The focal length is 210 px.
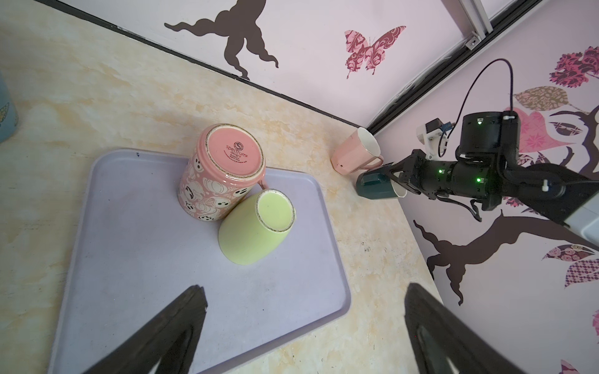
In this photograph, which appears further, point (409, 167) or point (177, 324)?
point (409, 167)

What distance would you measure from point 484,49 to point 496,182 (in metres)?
0.56

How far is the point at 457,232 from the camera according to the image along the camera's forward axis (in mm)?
655

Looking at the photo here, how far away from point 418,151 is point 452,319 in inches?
15.17

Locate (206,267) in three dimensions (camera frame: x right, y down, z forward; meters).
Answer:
(-0.129, 0.112, 0.283)

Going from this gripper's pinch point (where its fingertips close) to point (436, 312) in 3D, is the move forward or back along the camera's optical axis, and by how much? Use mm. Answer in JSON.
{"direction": "back", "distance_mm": 24}

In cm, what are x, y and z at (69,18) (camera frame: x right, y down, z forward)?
(-36.5, -23.6, 32.7)

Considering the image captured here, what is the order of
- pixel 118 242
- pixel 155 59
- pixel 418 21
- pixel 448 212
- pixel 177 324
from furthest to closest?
pixel 448 212 → pixel 418 21 → pixel 155 59 → pixel 118 242 → pixel 177 324

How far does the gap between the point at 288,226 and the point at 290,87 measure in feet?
1.54

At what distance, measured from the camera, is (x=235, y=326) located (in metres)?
0.27

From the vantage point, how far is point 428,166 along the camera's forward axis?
0.40 meters

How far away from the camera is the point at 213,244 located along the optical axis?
0.987ft

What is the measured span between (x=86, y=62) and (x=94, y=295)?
0.31m

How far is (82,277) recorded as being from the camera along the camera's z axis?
8.33 inches

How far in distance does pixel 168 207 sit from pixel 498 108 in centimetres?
84.4

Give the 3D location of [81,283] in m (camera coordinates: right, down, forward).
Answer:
(-0.221, 0.098, 0.210)

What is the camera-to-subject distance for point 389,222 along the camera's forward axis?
0.62m

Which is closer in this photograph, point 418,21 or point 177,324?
point 177,324

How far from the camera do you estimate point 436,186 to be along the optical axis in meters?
0.38

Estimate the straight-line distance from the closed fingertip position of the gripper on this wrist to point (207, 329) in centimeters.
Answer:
23.0

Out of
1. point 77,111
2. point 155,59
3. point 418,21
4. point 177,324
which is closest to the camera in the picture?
point 177,324

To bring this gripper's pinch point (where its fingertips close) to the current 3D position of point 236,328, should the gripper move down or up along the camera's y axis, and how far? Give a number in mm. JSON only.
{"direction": "down", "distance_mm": 131}

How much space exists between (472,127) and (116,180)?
510 mm

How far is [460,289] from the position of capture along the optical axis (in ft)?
2.08

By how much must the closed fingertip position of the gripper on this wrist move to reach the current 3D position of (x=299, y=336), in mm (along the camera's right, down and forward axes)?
(-5, 165, 209)

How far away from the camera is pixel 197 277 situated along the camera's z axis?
0.27 m
